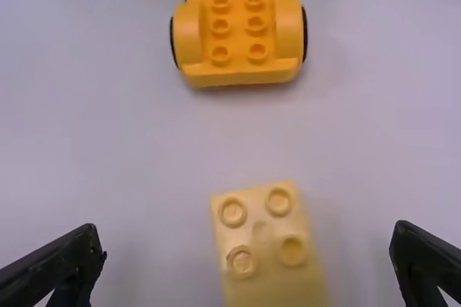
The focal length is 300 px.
Q1. Tell me the sideways offset of the loose yellow block at pixel (262,233) relative to the end effector.
A1. Something like 5 millimetres to the right.

